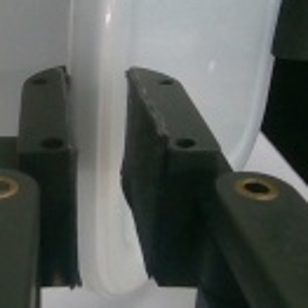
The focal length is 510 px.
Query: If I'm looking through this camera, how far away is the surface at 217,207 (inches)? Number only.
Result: 3.1
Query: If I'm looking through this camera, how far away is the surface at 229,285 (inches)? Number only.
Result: 3.2
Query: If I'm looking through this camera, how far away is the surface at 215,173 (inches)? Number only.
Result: 3.3
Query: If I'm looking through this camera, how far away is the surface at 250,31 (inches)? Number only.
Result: 7.7
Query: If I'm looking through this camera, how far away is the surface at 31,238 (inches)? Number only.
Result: 2.5
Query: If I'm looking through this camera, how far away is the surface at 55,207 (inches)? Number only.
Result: 3.3
